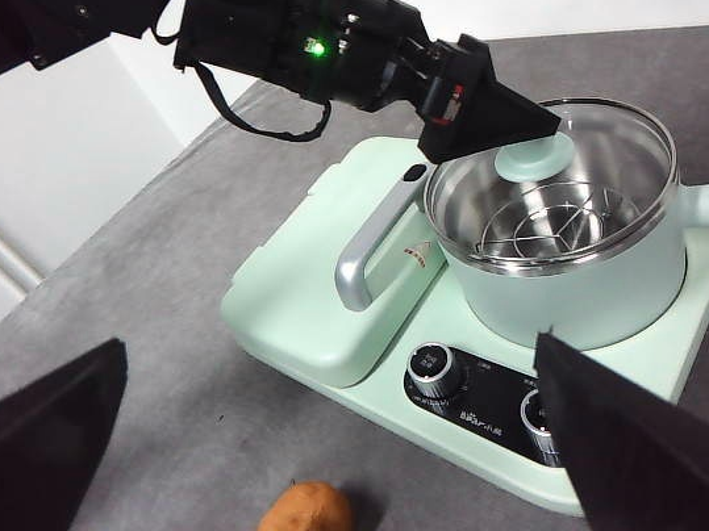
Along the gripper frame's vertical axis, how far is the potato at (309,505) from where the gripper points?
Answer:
It's 25.7 cm down.
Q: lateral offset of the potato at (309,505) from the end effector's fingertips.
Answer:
Approximately 1.4 cm to the left.
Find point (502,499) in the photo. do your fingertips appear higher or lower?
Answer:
In the photo, the fingertips appear higher than point (502,499).
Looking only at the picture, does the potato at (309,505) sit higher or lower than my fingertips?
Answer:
In the picture, the potato at (309,505) appears lower than the fingertips.
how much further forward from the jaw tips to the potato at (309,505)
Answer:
I'd say 19.9 cm.
